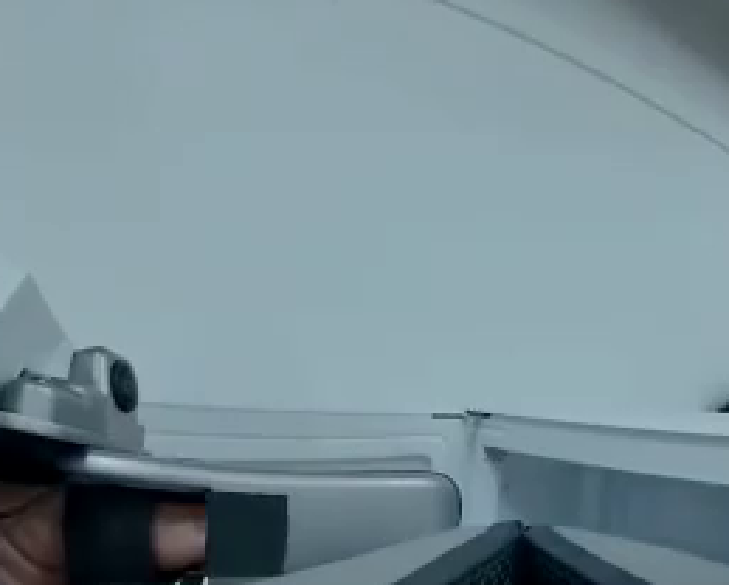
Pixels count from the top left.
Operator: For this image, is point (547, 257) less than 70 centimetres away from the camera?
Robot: nope
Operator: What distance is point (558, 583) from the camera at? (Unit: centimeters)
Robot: 7.7 centimetres from the camera.
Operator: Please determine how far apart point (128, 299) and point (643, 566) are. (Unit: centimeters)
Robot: Looks like 100.3 centimetres.
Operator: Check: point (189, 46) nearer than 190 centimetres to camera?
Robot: yep
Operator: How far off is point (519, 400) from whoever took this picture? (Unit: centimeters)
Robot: I'd estimate 101.0 centimetres.
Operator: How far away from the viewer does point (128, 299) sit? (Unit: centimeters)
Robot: Approximately 90.6 centimetres.
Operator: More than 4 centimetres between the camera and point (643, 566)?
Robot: yep
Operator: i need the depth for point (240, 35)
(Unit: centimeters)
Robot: Approximately 104.2 centimetres.
